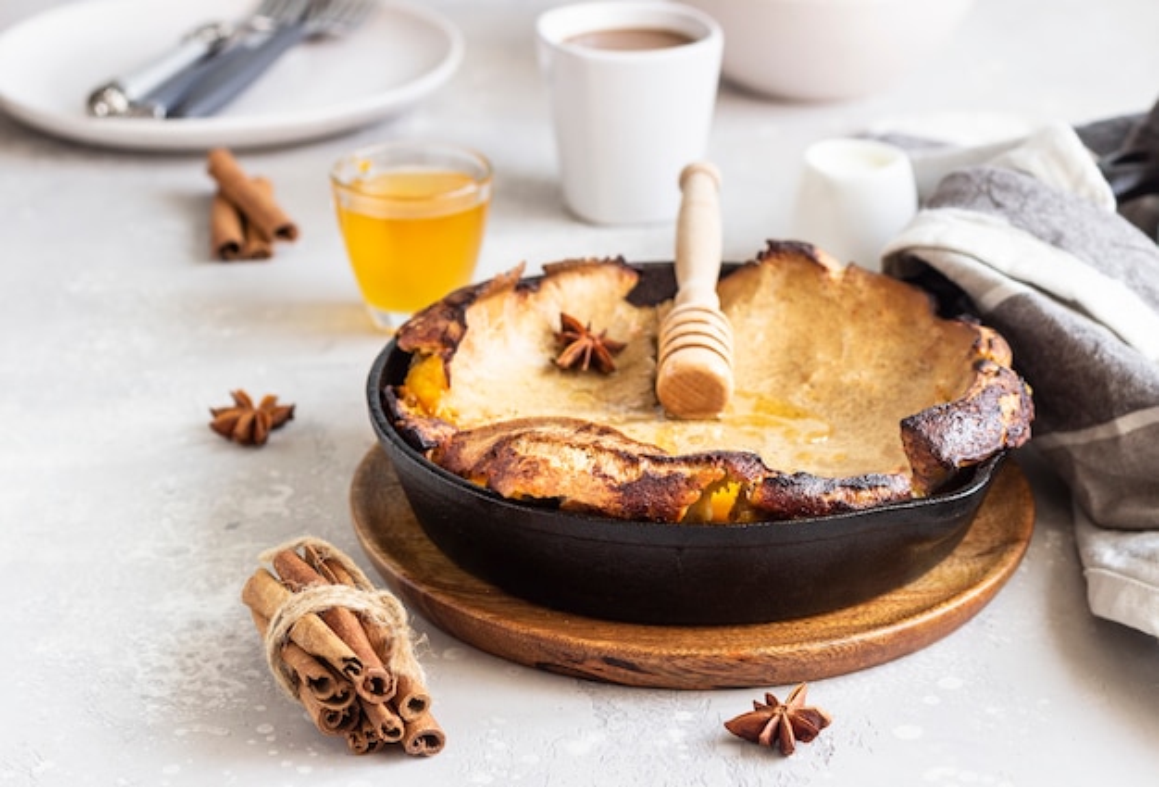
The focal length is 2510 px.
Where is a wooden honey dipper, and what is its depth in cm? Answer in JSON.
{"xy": [697, 308], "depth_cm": 86.3}
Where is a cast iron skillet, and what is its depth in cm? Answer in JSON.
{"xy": [672, 552], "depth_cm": 76.0}
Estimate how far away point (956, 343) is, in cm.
84.6
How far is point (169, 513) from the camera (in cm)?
89.0
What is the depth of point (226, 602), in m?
0.834
